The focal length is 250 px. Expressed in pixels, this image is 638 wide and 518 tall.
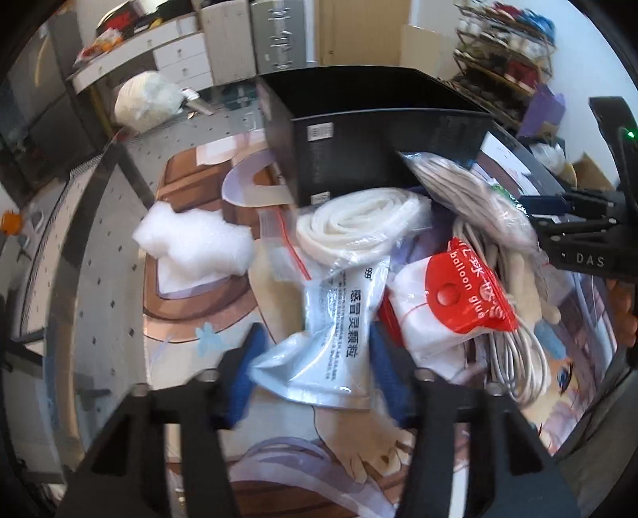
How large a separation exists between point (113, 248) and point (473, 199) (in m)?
1.043

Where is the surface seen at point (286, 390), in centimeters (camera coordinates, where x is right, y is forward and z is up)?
(-1.5, 10.5, -5.9)

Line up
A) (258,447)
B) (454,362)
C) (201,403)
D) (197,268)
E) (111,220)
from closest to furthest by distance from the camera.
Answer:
1. (201,403)
2. (258,447)
3. (454,362)
4. (197,268)
5. (111,220)

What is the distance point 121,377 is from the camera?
1.535 feet

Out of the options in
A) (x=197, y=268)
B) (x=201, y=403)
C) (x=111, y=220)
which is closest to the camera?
(x=201, y=403)

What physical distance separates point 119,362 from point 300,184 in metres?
0.734

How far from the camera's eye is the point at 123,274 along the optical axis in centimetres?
63.6

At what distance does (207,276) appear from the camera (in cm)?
14.5

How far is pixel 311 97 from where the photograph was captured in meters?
0.191

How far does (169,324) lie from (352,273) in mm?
114

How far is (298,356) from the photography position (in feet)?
0.346

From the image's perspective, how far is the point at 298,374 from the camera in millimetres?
106

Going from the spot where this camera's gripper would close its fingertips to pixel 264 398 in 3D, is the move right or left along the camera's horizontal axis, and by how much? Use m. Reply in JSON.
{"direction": "left", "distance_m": 0.027}

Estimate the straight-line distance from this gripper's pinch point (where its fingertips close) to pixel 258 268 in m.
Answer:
0.052

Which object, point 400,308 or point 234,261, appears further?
point 234,261

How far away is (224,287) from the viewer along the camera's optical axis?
14.1 centimetres

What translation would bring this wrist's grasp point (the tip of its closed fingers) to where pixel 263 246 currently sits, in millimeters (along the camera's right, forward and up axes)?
(-35, 25, 47)

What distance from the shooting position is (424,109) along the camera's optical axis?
12.0 centimetres

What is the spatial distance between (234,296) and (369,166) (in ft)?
0.389

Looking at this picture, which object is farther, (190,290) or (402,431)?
(190,290)

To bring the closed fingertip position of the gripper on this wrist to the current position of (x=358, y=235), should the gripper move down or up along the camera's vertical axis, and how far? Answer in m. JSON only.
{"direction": "up", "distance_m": 0.050}

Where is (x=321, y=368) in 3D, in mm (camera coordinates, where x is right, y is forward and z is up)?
(2, 107, -48)

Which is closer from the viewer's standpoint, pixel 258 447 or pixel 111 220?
pixel 258 447

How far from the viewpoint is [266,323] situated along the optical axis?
130mm

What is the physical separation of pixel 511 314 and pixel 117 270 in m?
0.965

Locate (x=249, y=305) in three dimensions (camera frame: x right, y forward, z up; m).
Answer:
(-0.039, 0.136, -0.023)

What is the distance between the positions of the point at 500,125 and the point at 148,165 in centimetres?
205.9
